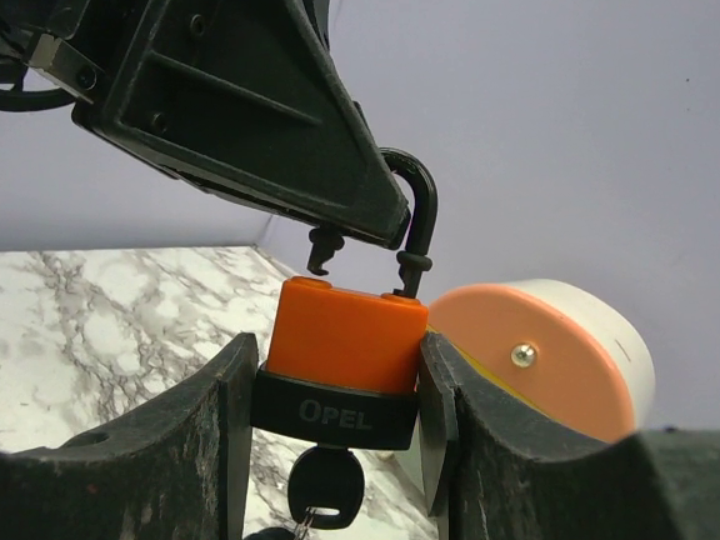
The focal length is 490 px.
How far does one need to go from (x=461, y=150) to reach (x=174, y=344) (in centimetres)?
46.5

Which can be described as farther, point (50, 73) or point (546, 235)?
point (546, 235)

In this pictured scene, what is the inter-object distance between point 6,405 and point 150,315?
0.693ft

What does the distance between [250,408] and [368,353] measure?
3.4 centimetres

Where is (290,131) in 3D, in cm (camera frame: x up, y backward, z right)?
(3.8, -13.5, -1.9)

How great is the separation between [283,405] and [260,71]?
9.2 centimetres

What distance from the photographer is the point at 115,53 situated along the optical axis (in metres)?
0.131

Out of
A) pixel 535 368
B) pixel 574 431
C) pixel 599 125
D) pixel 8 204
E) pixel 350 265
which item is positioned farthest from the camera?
pixel 350 265

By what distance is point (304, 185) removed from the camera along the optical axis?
13.3cm

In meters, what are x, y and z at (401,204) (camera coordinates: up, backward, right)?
(0.017, -0.130, 0.011)

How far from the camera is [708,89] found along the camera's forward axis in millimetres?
519

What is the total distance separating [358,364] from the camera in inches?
5.23

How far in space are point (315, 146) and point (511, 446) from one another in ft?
0.311

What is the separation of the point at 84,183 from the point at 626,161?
2.316ft

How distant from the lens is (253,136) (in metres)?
0.136

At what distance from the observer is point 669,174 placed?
0.547 m

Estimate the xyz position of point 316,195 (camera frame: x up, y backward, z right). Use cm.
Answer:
(2.0, -13.2, -1.1)

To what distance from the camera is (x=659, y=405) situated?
56.8 centimetres

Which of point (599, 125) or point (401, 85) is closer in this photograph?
point (599, 125)

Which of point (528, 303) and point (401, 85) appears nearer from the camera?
point (528, 303)

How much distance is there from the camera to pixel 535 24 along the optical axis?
2.051 ft

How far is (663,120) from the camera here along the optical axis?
547 millimetres

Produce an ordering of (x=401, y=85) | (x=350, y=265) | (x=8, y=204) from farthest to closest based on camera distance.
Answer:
1. (x=350, y=265)
2. (x=401, y=85)
3. (x=8, y=204)
